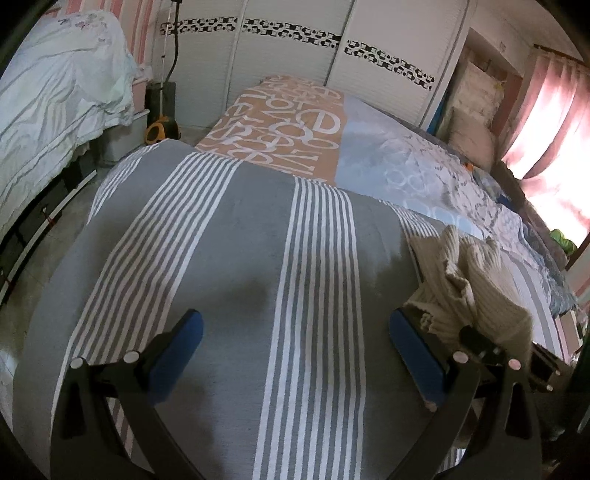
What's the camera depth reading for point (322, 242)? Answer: ~10.4 inches
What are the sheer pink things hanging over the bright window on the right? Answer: Curtains
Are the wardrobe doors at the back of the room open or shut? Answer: The wardrobe doors are shut.
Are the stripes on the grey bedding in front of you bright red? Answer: No, they're white.
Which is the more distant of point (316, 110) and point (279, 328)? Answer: Point (316, 110)
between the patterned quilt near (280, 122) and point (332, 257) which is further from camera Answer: The patterned quilt near (280, 122)
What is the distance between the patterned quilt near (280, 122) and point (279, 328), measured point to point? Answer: ~39.2 inches
